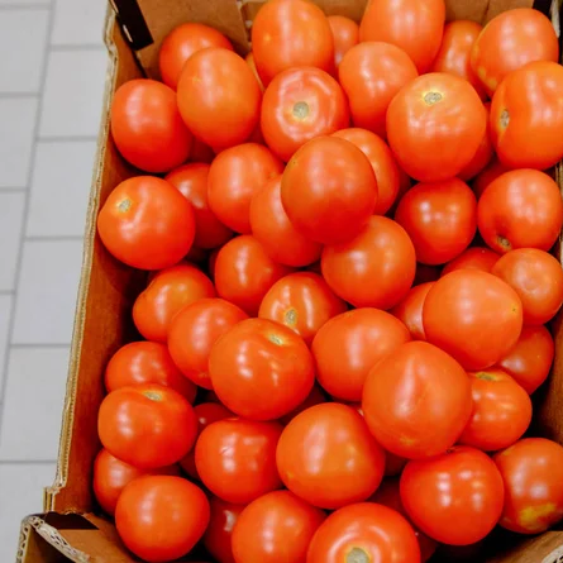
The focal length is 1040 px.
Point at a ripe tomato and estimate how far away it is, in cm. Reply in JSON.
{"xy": [416, 400], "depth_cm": 66.1}
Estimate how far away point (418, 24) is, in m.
0.80
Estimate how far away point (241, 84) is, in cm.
79.3
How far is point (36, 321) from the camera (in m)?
1.10
